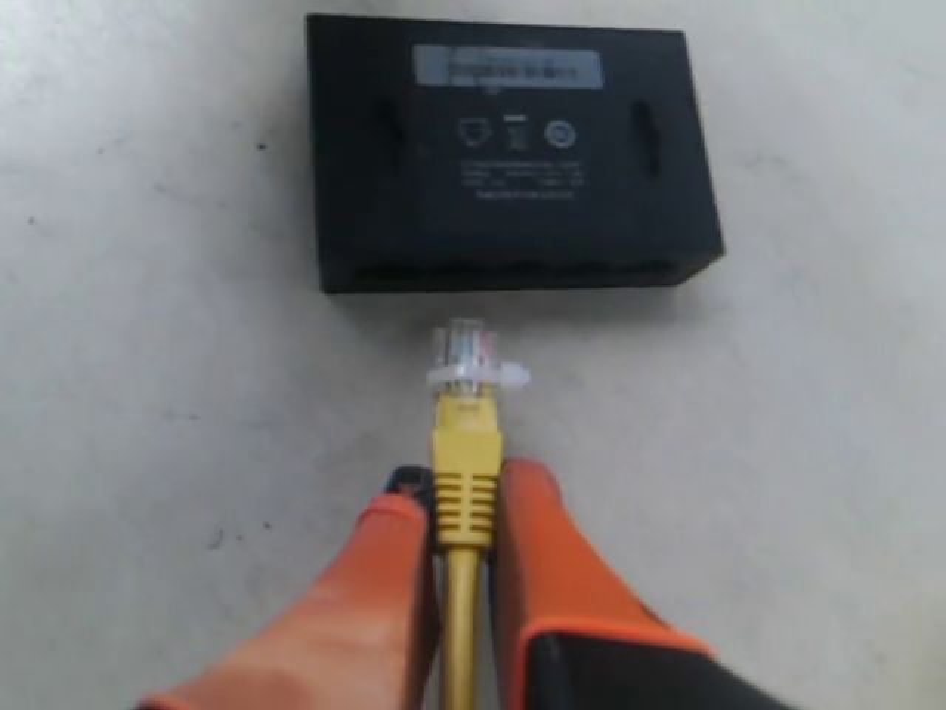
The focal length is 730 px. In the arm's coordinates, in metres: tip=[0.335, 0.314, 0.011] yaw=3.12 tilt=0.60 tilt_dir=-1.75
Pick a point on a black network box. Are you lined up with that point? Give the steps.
Black network box: at (494, 156)
Going straight down, the gripper lands at: (467, 517)
Error right in the image ≈ 0.006 m
Error up in the image ≈ 0.069 m
Image right, in the arm's axes = (cos(yaw), sin(yaw)) = (cos(3.12), sin(3.12)) = (-1.000, 0.022)
Image up, in the arm's axes = (-sin(yaw), cos(yaw)) = (-0.022, -1.000)
Move = error right × image right + error up × image up = 0.006 × (-1.000, 0.022) + 0.069 × (-0.022, -1.000) = (-0.008, -0.069) m
Goal = tip + move = (0.335, 0.314) + (-0.008, -0.069) = (0.327, 0.245) m
Length of the move = √((-0.008)² + (-0.069)²) = 0.069 m
Lined up (within 0.02 m)? 0.069 ≥ 0.02, so no
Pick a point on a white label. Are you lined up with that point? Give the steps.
White label: at (494, 67)
Going straight down, the gripper lands at: (467, 517)
Error right in the image ≈ 0.006 m
Error up in the image ≈ 0.089 m
Image right, in the arm's axes = (cos(yaw), sin(yaw)) = (cos(3.12), sin(3.12)) = (-1.000, 0.022)
Image up, in the arm's axes = (-sin(yaw), cos(yaw)) = (-0.022, -1.000)
Move = error right × image right + error up × image up = 0.006 × (-1.000, 0.022) + 0.089 × (-0.022, -1.000) = (-0.008, -0.089) m
Goal = tip + move = (0.335, 0.314) + (-0.008, -0.089) = (0.327, 0.225) m
Length of the move = √((-0.008)² + (-0.089)²) = 0.089 m
Lined up (within 0.02 m)? 0.089 ≥ 0.02, so no
